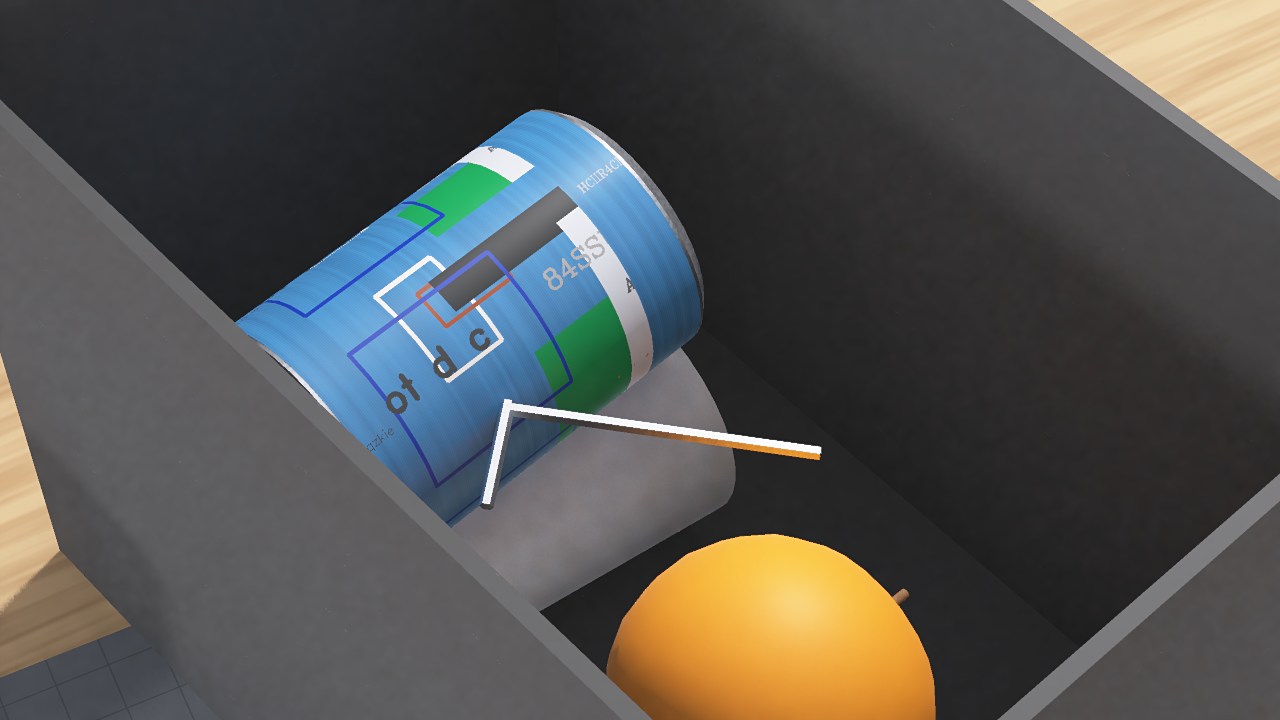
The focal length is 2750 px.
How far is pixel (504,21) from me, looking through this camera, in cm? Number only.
80.0
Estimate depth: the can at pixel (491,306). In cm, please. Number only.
67.3
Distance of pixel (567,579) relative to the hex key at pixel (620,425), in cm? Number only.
9.8
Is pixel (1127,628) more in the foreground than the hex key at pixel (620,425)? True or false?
True.
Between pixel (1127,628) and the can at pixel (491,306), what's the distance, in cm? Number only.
19.8
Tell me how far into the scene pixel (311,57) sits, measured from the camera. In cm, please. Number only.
74.5
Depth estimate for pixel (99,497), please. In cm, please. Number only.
74.2
